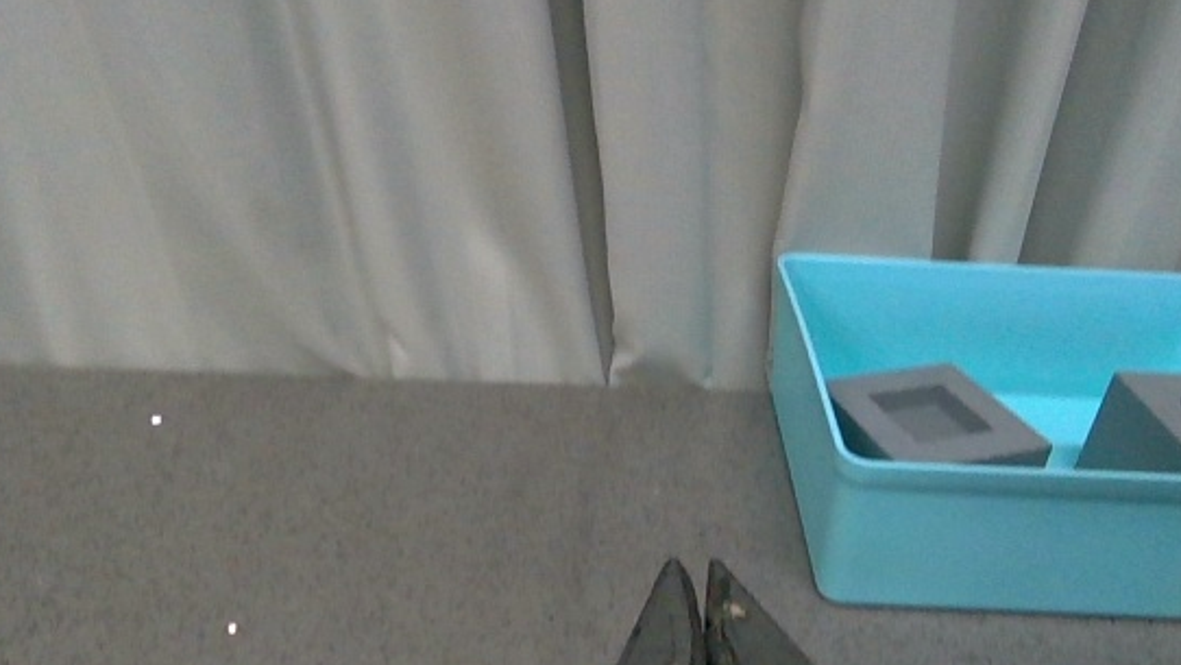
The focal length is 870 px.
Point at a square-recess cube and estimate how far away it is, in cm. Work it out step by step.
Pixel: (927, 410)
Opposite edges: (834, 410), (1013, 416)
Apparent size = √((1013 - 834)² + (416 - 410)²) = 179 px
Actual size ≈ 9.6 cm
Depth = focal length · actual size / apparent size = 870 · 9.6 / 179 = 46.7 cm
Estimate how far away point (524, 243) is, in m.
0.595
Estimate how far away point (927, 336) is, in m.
0.623
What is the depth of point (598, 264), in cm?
60.9
